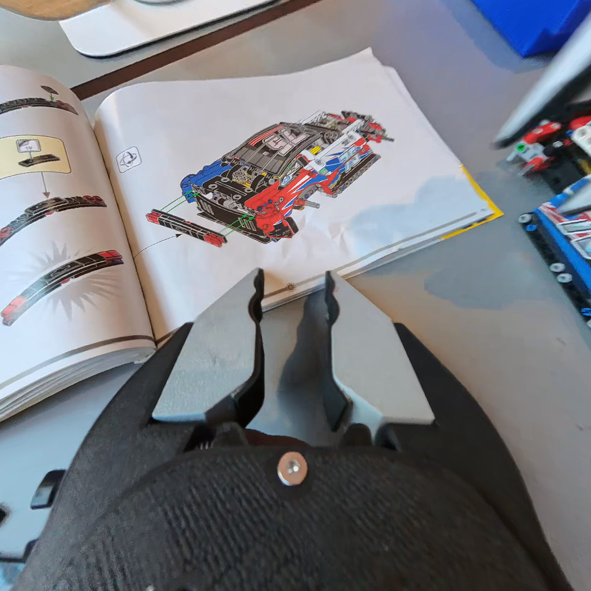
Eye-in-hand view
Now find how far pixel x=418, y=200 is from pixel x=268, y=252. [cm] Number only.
12.3

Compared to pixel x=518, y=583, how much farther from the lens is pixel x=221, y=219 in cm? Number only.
12.6

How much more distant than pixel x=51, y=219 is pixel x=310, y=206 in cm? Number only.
5.2

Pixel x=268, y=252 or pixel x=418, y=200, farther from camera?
pixel x=418, y=200

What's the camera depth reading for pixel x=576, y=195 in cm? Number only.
9.6

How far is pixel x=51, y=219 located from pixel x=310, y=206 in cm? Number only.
14.5

